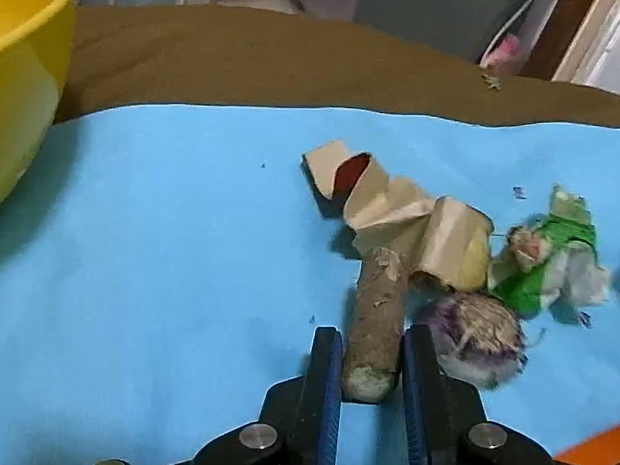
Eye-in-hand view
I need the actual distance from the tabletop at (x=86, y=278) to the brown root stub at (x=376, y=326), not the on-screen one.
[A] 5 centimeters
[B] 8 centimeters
[B] 8 centimeters
